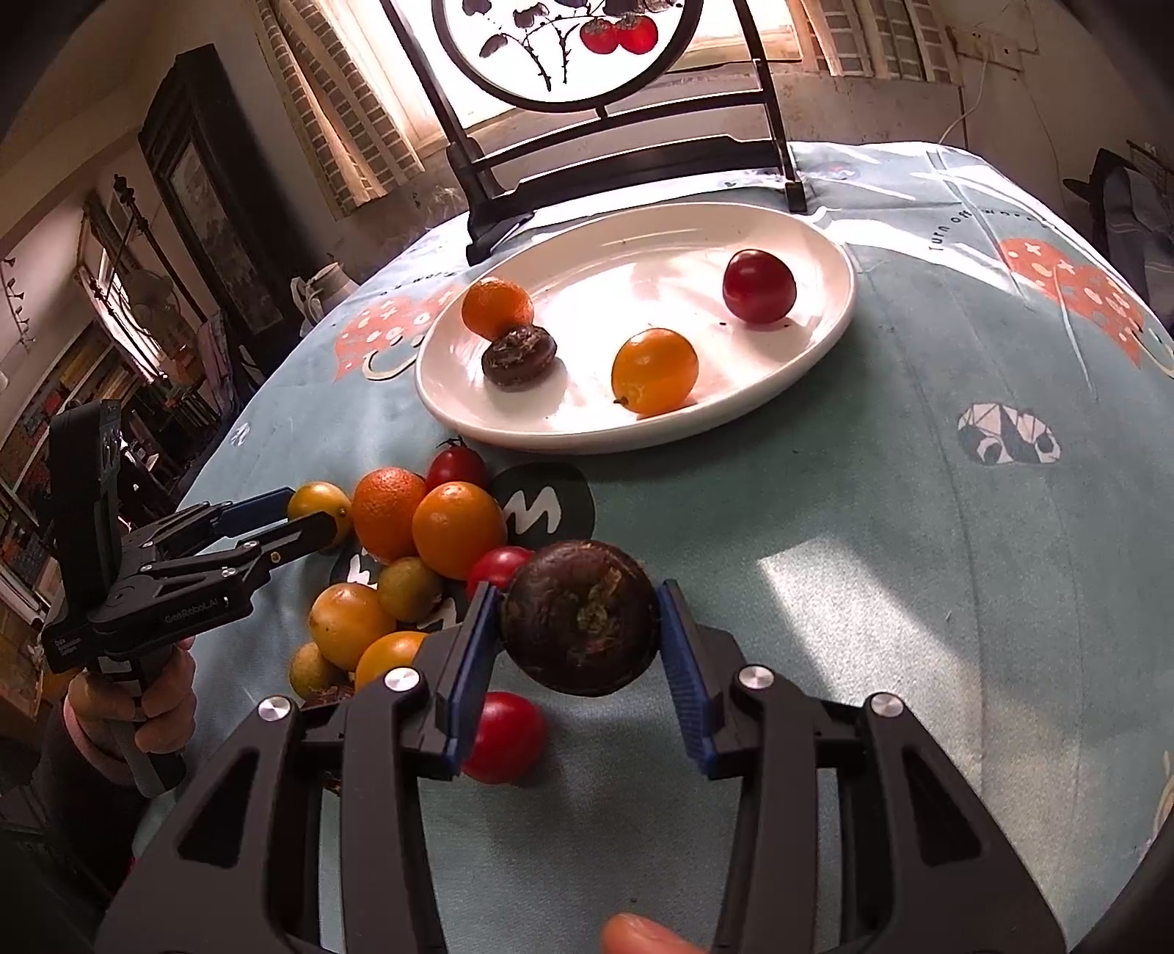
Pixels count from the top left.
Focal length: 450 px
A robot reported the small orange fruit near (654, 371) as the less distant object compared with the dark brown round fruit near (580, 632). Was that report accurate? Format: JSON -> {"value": "no"}
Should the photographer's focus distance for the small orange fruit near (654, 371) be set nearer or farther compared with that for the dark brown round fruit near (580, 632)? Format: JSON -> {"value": "farther"}
